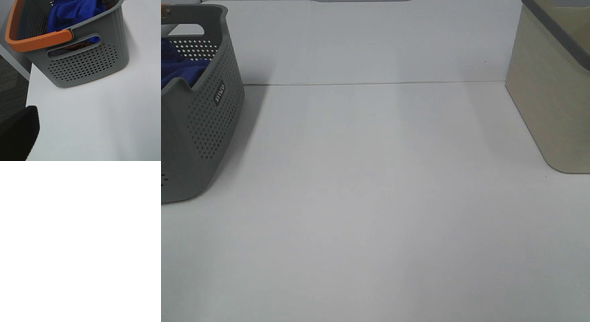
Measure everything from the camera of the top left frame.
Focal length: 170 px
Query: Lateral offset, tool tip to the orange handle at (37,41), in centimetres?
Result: 12.3 to the left
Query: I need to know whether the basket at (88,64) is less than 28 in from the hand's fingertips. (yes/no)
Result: Yes
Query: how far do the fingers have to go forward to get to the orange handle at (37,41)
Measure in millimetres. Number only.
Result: 220
